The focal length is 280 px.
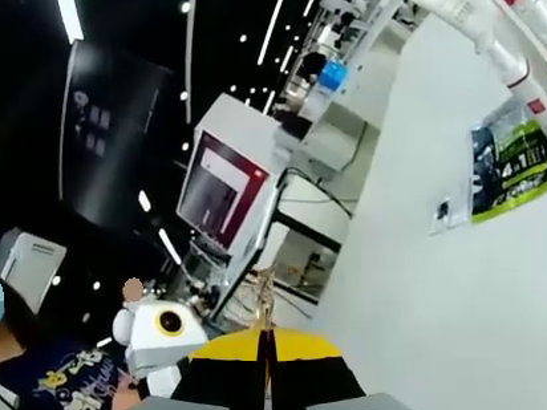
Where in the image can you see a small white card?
[445,212]

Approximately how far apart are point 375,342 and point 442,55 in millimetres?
653

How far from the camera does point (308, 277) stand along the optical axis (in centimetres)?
247.0

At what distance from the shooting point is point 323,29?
4704 mm

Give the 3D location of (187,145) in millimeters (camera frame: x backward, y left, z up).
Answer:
(-4947, 1578, 1109)

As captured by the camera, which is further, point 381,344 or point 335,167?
point 335,167

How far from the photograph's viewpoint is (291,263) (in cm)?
250.2

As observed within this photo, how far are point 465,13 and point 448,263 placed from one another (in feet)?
0.810

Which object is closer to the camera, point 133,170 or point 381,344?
point 381,344

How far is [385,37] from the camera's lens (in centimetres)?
252.3

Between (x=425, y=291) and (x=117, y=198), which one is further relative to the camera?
(x=117, y=198)

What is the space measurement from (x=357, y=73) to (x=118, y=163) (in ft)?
8.423

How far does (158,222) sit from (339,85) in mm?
3480

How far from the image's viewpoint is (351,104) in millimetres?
2905

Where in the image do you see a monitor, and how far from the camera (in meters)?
(226, 183), 0.770 meters

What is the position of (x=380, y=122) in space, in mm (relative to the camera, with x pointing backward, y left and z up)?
(-2930, -1213, 934)

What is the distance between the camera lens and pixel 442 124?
0.409 m

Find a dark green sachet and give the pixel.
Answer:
[513, 170]

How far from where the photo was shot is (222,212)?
2.732 ft

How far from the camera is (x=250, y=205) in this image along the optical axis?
0.767 metres
